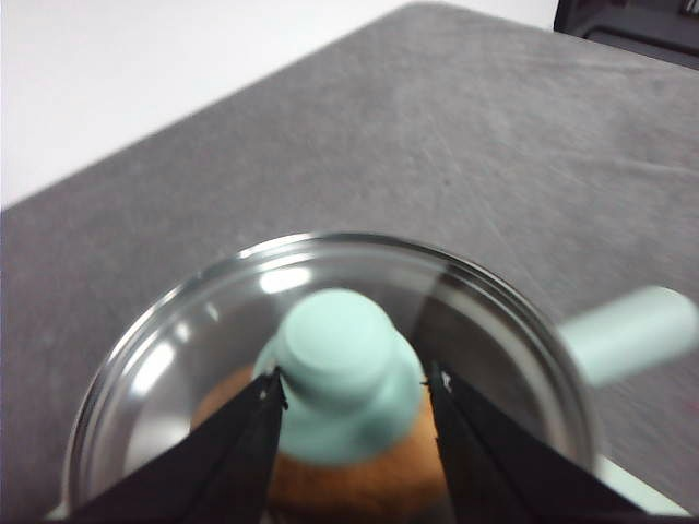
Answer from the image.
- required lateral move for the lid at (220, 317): left
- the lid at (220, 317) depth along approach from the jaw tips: 73 mm
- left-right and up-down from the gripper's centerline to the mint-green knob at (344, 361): 4 mm left, 5 mm up
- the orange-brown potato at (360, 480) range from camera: 137 mm
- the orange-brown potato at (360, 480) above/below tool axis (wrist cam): 33 mm down
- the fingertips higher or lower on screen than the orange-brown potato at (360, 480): higher
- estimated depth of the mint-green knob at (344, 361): 122 mm
